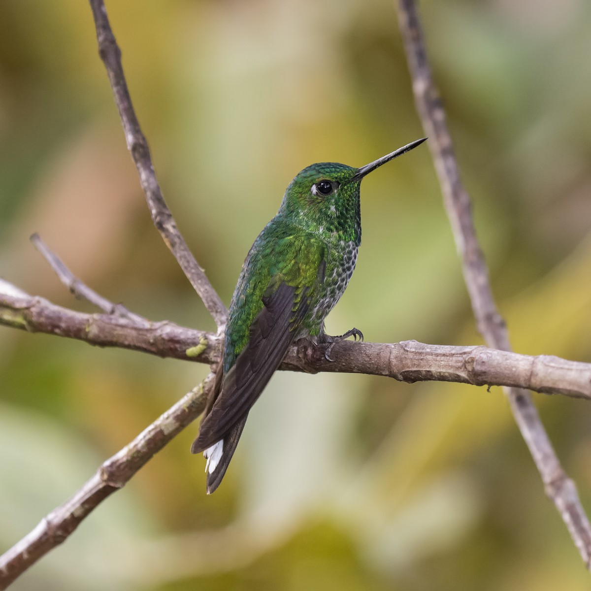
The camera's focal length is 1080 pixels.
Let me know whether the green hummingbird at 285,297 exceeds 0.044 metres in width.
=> no
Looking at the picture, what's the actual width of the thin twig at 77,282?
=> approx. 0.003 metres
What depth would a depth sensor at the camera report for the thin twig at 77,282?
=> approx. 0.260 metres
